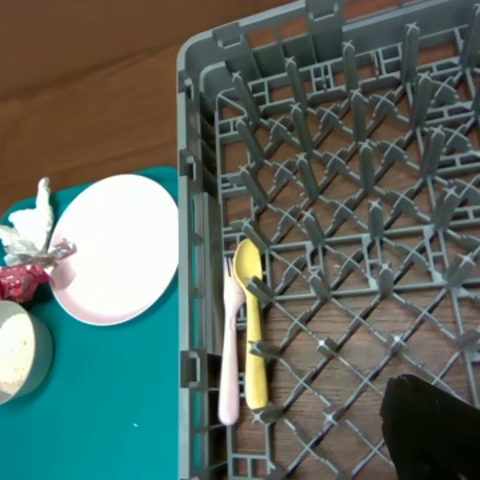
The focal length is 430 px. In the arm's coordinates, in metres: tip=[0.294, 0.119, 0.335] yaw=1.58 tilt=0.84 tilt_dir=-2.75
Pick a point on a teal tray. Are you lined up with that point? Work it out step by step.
Teal tray: pixel (91, 428)
Spot straight below the gripper: (326, 388)
Gap right in the picture ≈ -0.252 m
Gap up in the picture ≈ -0.044 m
Picture right, in the arm's axes = (cos(yaw), sin(yaw)) = (cos(1.58), sin(1.58)) = (-0.009, 1.000)
Picture up, in the arm's axes = (-sin(yaw), cos(yaw)) = (-1.000, -0.009)
Move = gap right × picture right + gap up × picture up = -0.252 × (-0.009, 1.000) + (-0.044) × (-1.000, -0.009) = (0.046, -0.252) m
Target = tip + move = (0.294, 0.119) + (0.046, -0.252) = (0.340, -0.133) m
Length of the move = √(0.046² + (-0.252)²) = 0.256 m
Lined up (within 0.02 m)? 0.256 ≥ 0.02, so no
